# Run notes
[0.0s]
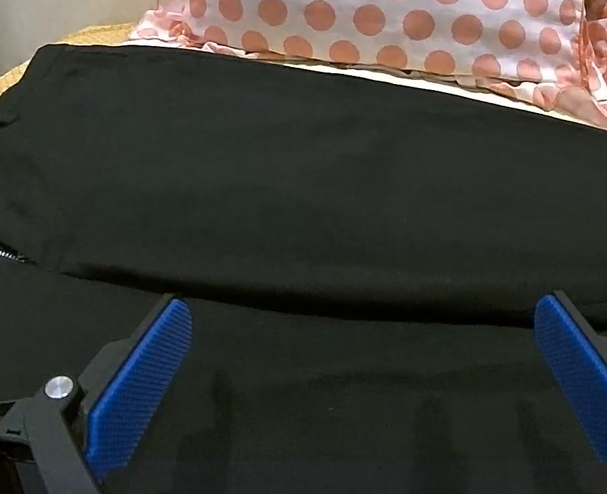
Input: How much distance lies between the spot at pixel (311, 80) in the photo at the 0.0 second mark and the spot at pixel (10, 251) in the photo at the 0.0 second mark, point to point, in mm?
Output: That's roughly 245 millimetres.
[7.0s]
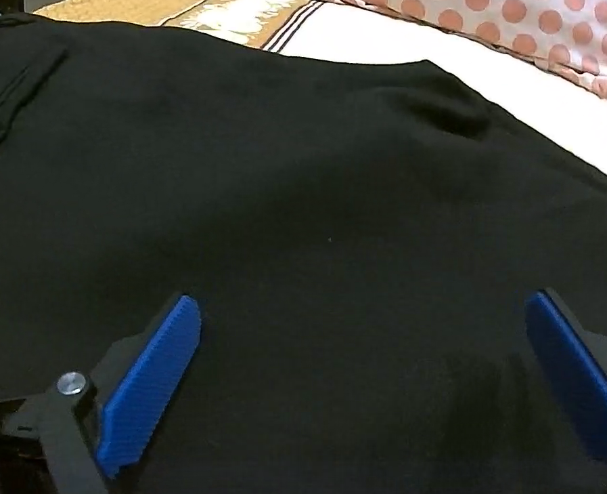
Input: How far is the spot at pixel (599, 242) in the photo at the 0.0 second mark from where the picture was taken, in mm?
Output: Its depth is about 181 millimetres.
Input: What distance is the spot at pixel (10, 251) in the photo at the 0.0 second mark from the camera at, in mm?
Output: Close to 182 millimetres.
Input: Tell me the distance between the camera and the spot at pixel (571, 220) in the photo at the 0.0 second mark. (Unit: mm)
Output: Roughly 194 millimetres from the viewpoint.
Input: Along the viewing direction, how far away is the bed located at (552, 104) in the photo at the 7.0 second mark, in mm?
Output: 329 millimetres.
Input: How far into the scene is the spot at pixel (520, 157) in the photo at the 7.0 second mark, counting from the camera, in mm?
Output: Roughly 206 millimetres.
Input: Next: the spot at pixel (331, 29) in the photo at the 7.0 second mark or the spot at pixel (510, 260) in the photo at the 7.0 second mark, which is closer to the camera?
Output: Going with the spot at pixel (510, 260) in the photo at the 7.0 second mark.
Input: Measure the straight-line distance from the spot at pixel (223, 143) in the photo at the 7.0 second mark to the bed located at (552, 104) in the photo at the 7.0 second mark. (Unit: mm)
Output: About 324 millimetres, straight-line.
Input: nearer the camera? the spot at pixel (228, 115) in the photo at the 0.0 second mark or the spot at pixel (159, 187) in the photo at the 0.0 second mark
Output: I'd say the spot at pixel (159, 187) in the photo at the 0.0 second mark.
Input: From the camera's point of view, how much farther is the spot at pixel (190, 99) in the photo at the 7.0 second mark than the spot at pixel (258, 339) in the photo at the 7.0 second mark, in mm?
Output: That's about 62 millimetres.
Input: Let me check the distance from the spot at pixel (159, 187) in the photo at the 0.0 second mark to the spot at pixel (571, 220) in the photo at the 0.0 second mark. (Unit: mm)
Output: Just about 218 millimetres.
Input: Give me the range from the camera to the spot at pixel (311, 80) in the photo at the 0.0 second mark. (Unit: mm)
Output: Roughly 307 millimetres from the viewpoint.
